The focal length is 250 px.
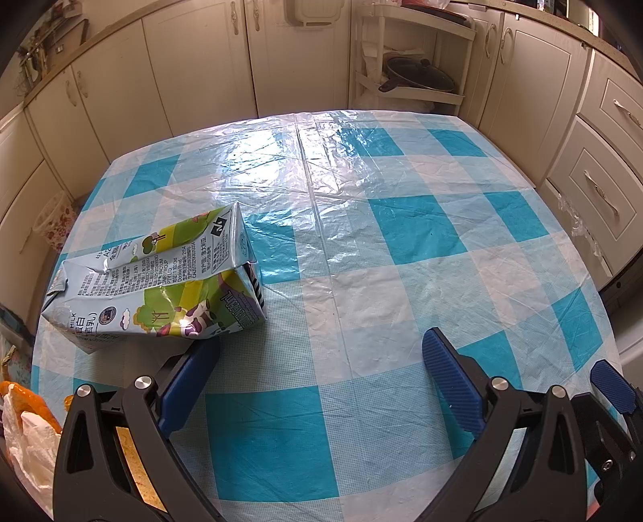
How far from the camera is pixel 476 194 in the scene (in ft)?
0.579

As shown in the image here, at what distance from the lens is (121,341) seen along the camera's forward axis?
108 mm

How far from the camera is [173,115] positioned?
72.9cm

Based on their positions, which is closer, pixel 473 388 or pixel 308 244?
pixel 473 388

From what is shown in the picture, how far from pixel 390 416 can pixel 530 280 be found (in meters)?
0.135

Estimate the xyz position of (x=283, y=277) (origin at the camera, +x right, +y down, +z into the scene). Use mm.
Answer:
(-20, 9, 135)

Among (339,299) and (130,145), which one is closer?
(339,299)

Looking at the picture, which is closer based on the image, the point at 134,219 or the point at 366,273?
the point at 366,273

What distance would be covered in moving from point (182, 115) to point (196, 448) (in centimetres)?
105.3

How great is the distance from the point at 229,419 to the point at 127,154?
0.334 metres

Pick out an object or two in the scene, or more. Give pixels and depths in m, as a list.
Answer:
- blue-and-white checked tablecloth (402, 225): 0.156 m
- pan (418, 76): 0.639 m
- crushed milk carton (157, 281): 0.094 m

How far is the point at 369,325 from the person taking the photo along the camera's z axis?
11.9 cm

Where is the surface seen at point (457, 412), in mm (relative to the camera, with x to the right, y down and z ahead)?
(51, 56, 68)

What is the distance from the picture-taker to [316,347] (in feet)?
0.371

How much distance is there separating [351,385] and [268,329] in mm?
48

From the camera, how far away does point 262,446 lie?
0.085m

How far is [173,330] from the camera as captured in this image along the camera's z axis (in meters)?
0.082

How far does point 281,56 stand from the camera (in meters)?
0.649
